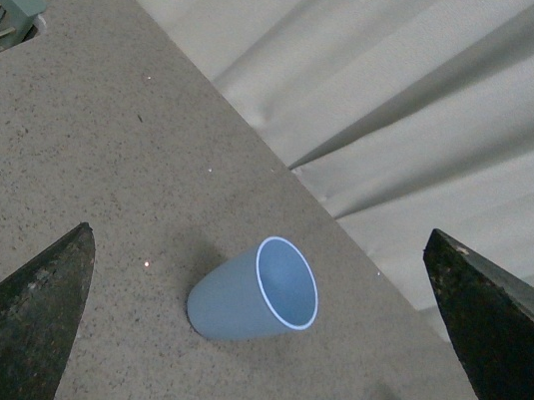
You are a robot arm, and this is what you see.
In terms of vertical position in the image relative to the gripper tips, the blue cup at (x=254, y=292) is further down.
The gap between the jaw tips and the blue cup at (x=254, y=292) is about 9 in.
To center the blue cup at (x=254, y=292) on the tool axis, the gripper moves 1 in to the right and 7 in down.
